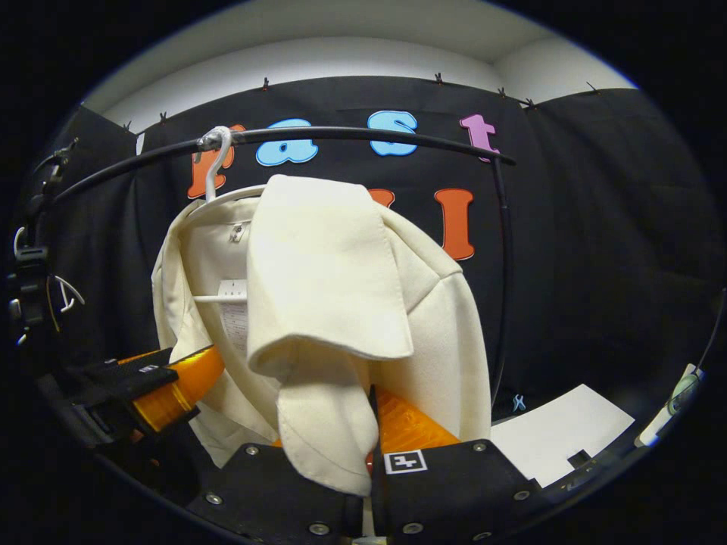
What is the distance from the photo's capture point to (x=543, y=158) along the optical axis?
0.870 meters

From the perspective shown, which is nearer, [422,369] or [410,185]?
[422,369]

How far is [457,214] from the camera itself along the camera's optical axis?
35.27 inches

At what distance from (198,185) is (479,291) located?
1.310 metres

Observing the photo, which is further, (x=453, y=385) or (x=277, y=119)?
(x=277, y=119)

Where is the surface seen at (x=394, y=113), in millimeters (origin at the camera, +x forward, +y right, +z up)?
(798, 130, 755)

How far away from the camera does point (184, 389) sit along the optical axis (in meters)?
0.103

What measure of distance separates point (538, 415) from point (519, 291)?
26.17 inches

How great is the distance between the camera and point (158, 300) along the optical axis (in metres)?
0.211

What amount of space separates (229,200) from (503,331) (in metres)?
0.498

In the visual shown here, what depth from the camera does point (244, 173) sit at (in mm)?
788

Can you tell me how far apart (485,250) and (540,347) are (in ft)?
2.588

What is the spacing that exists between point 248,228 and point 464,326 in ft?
0.662

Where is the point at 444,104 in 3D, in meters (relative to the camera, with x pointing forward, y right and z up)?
(0.802, 0.377, 0.885)

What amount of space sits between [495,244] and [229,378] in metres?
1.062

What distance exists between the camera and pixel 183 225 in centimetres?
19.7

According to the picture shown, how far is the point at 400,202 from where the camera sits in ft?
2.839

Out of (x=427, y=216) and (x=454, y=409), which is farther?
(x=427, y=216)

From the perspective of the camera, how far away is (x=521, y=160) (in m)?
0.867

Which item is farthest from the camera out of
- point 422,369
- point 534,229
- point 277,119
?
point 534,229

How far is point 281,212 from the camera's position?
12.7cm

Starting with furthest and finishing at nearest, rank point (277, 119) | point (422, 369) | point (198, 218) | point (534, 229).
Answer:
point (534, 229) → point (277, 119) → point (198, 218) → point (422, 369)

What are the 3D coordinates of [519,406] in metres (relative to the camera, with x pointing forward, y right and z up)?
(1.096, 1.031, -0.991)
